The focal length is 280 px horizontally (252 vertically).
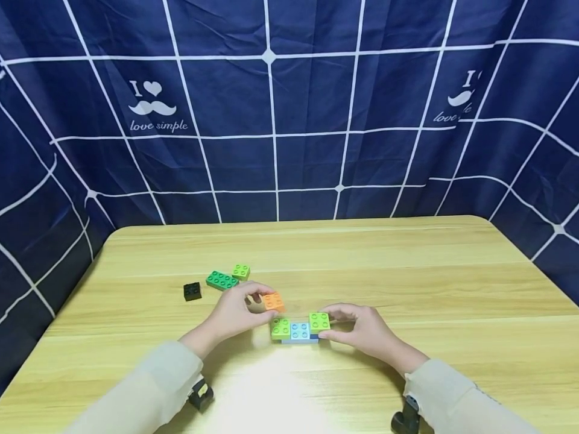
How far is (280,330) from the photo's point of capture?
468mm

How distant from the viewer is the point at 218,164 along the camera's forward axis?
0.626m

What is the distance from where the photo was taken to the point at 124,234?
71.4cm

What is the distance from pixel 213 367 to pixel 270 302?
14.9cm

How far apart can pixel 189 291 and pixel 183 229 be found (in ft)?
0.764

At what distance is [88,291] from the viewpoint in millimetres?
563

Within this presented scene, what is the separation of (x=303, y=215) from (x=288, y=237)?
0.107 m

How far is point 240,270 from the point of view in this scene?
60.0 centimetres

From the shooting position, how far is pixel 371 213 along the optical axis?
0.766m

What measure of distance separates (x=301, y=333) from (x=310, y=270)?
15.5cm

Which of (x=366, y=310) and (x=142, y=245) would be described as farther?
(x=142, y=245)

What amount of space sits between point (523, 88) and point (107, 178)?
0.908 meters

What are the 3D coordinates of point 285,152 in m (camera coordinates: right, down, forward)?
(-0.009, -0.158, 0.612)

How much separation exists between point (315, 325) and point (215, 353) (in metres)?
0.180

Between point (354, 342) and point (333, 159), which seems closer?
point (354, 342)

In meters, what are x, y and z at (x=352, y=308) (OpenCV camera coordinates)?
(0.101, 0.165, 0.459)

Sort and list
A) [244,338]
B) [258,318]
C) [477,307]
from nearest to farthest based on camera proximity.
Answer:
[258,318], [244,338], [477,307]

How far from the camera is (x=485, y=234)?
73.1 centimetres

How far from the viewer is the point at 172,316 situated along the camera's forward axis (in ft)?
1.743

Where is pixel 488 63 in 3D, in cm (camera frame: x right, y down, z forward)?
(36.5, -31.4, 52.6)

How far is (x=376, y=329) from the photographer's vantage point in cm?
43.0

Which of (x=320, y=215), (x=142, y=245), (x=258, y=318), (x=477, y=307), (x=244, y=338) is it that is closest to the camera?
(x=258, y=318)

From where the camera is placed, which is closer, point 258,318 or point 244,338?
point 258,318
